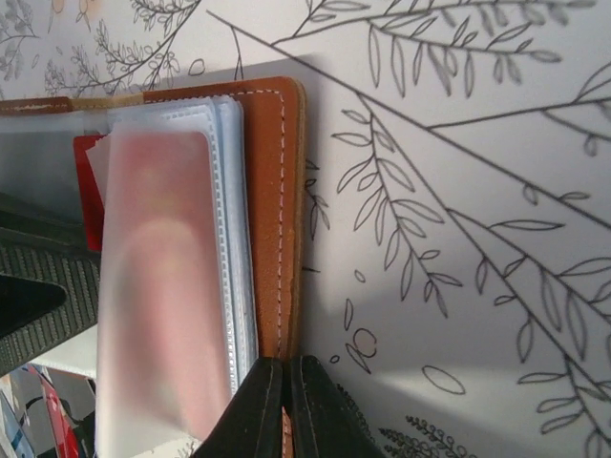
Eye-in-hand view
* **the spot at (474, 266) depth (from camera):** 2.7 in.
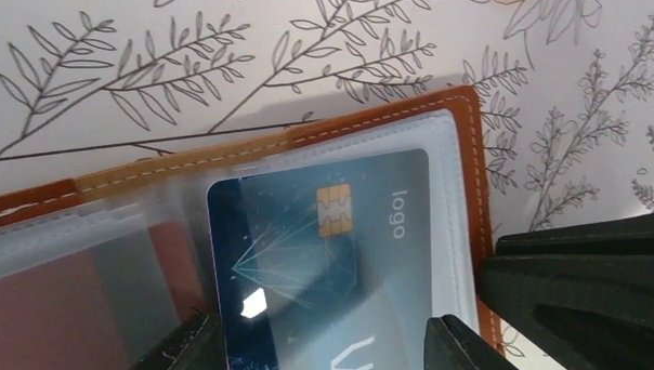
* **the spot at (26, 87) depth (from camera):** 3.3 in.
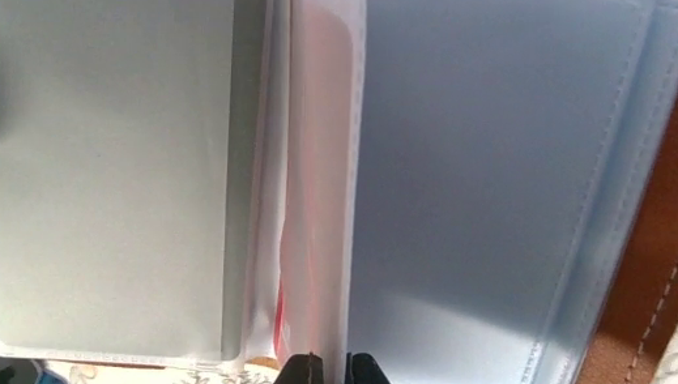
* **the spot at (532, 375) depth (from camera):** 4.2 in.
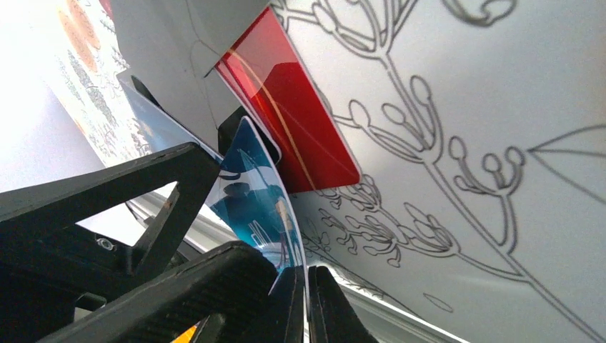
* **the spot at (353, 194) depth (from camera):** 2.9 in.
